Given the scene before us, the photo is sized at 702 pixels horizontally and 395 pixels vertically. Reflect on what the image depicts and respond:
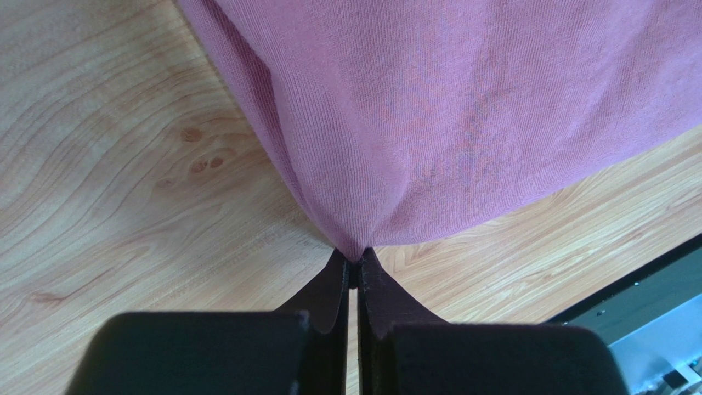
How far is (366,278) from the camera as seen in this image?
99mm

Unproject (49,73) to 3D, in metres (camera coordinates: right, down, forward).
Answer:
(-0.071, -0.030, 0.082)

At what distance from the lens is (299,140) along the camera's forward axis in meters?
0.108

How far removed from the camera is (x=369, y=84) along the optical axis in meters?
0.109

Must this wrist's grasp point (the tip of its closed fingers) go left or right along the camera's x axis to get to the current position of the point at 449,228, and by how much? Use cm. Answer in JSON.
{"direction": "right", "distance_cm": 4.2}

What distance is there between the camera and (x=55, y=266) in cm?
11.3

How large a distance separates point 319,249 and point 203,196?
0.172 ft

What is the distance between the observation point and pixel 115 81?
0.087m

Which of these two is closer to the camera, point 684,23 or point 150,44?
point 150,44

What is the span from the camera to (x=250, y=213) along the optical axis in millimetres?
126

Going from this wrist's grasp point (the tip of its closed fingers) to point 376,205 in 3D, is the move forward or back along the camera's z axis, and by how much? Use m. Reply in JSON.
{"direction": "back", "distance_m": 0.021}

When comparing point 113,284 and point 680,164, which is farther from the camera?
point 680,164

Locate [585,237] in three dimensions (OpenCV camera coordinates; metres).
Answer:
(0.145, 0.023, 0.223)

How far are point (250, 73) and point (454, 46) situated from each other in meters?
0.063

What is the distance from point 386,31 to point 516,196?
0.322 feet

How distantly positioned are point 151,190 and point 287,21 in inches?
2.53

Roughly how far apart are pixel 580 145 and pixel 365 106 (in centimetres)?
10.3

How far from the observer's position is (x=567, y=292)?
0.269m

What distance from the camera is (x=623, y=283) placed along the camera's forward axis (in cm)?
30.2

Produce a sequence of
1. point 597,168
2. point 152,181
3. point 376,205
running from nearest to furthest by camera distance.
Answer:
1. point 152,181
2. point 376,205
3. point 597,168

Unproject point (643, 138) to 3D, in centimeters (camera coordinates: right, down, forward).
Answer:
(13.4, -2.9, 16.4)

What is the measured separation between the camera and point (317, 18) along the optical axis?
9.4 cm

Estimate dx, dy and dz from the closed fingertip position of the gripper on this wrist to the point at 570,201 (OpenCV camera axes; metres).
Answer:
(0.117, -0.019, 0.042)

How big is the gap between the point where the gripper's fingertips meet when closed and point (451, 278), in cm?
7.7

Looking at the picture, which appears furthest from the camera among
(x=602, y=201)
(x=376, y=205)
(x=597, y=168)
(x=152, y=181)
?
(x=602, y=201)

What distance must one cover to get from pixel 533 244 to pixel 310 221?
0.141 m
